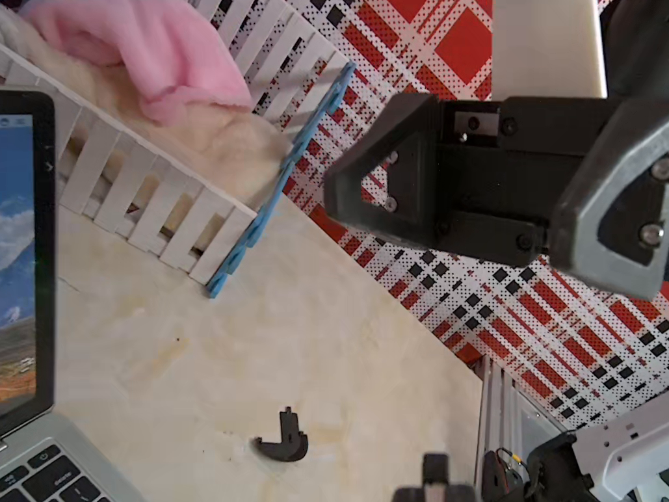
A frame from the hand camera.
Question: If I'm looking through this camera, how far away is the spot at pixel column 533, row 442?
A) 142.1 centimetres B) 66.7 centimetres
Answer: B

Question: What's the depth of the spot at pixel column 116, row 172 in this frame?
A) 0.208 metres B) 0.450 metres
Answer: B

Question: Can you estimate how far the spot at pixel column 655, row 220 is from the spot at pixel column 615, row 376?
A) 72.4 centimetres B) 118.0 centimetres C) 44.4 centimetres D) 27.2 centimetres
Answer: A

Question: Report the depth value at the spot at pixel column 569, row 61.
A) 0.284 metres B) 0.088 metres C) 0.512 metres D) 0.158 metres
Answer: D

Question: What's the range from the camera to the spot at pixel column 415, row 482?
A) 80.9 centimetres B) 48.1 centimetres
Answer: B

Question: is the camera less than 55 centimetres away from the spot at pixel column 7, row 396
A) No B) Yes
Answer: B

